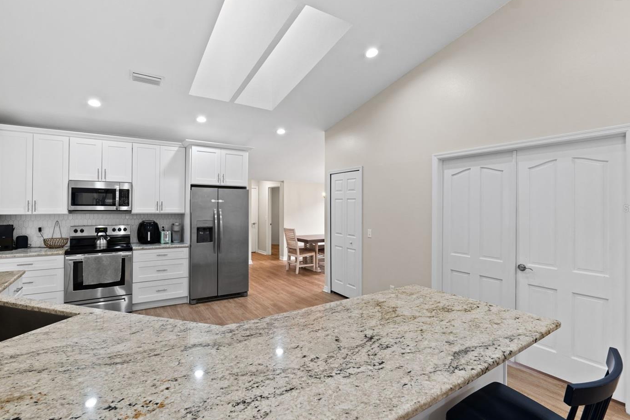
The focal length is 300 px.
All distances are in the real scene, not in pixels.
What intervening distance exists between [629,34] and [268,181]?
24.2 ft

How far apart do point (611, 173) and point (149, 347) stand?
3121 mm

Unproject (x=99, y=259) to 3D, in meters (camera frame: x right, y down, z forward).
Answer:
(-2.69, 0.61, 3.64)

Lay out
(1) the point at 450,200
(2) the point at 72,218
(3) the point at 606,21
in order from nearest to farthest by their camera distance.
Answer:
(3) the point at 606,21, (1) the point at 450,200, (2) the point at 72,218

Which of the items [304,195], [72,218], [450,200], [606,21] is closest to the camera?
[606,21]

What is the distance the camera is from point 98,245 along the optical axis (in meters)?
3.90

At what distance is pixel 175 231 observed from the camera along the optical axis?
14.8 ft

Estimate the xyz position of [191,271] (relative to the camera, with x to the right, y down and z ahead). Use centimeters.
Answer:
(-178, 88, 427)

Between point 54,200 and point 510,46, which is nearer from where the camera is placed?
point 510,46

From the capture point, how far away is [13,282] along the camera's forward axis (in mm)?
1931

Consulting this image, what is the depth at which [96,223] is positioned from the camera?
415 centimetres

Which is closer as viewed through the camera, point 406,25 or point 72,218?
point 406,25

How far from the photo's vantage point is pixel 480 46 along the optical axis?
304 cm

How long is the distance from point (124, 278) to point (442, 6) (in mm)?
4635

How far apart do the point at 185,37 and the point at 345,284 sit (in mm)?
3766

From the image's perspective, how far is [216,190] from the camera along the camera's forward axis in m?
4.42

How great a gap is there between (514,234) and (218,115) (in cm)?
374

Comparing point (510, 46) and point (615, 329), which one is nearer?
point (615, 329)

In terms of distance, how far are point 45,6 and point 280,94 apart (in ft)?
7.99

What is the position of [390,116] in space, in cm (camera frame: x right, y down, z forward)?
(95, -120, 395)

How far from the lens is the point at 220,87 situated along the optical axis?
375 cm

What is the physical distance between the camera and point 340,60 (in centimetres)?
336

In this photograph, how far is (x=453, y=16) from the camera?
115 inches
